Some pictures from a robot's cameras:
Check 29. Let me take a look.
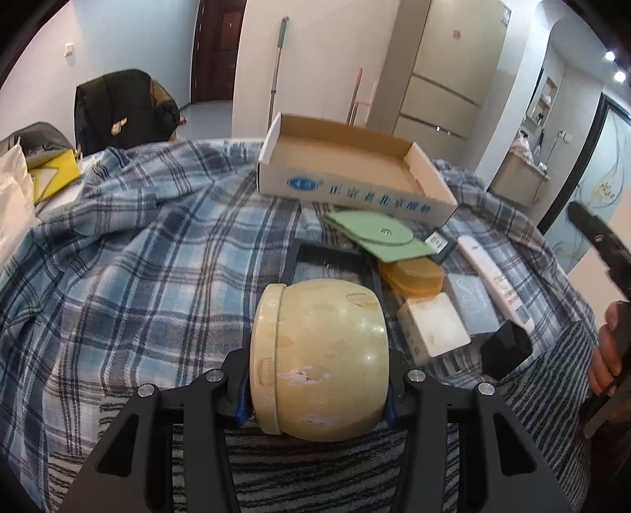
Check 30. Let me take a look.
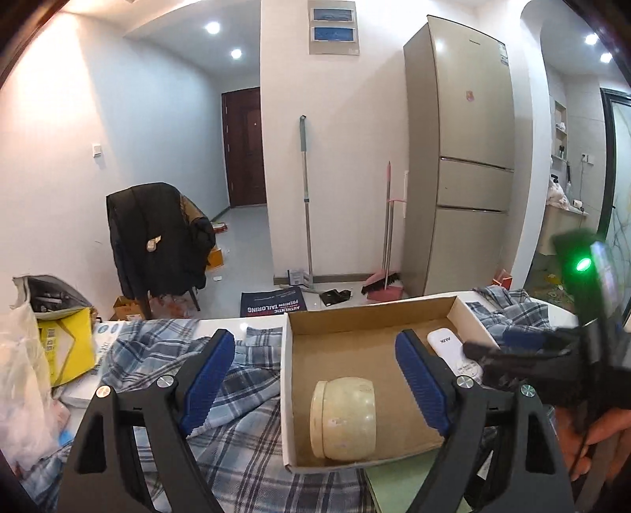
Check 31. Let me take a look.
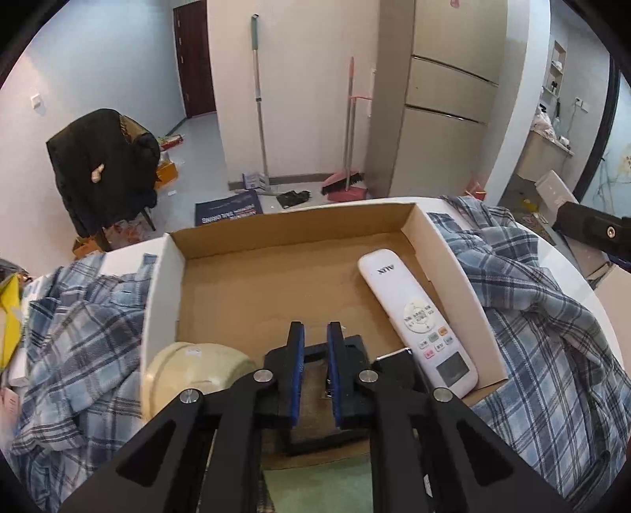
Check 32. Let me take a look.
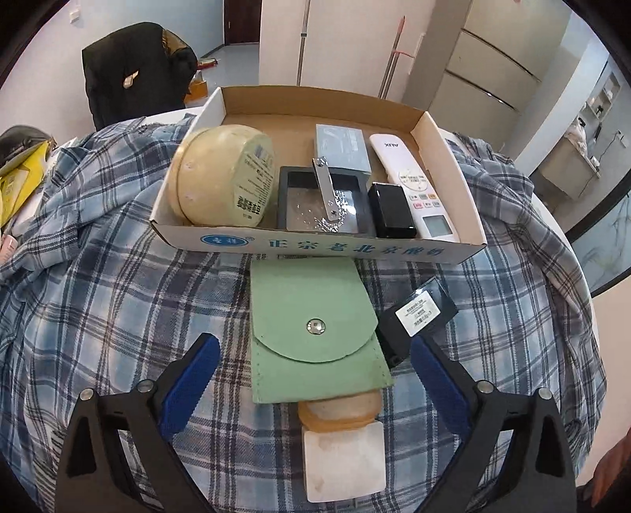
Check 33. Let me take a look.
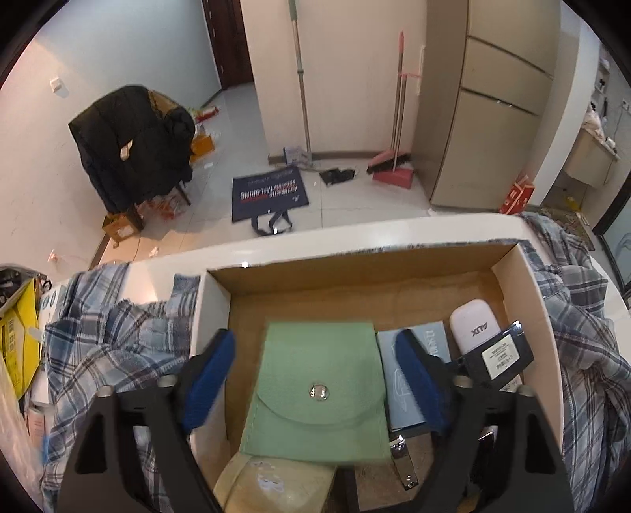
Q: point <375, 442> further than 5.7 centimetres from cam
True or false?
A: true
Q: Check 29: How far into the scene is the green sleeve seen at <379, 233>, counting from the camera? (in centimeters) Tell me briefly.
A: 20.6 centimetres, roughly.
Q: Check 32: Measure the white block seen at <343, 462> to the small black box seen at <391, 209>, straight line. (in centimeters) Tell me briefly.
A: Roughly 16.4 centimetres.
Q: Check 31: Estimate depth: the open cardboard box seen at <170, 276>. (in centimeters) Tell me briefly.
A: Around 17.9 centimetres.
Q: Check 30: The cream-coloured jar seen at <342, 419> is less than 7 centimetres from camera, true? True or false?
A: false
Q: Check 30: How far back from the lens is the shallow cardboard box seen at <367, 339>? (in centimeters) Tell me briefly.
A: I'd estimate 29.5 centimetres.
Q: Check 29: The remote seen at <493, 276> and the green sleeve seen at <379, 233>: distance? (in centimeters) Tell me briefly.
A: Best guess: 15.0 centimetres.
